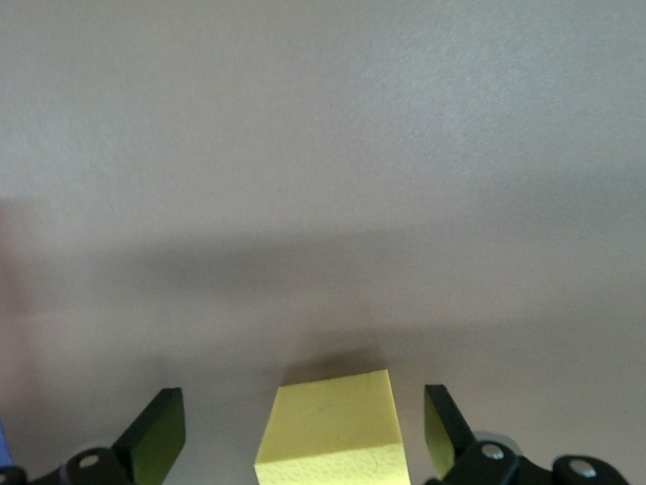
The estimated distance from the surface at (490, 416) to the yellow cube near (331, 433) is 98 millimetres.
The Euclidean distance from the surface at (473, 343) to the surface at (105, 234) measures 199 millimetres.
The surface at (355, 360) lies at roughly 217 millimetres from the camera.
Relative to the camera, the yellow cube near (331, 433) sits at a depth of 175 millimetres.
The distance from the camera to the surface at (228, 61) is 194 millimetres.
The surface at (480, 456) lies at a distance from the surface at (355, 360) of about 117 millimetres.
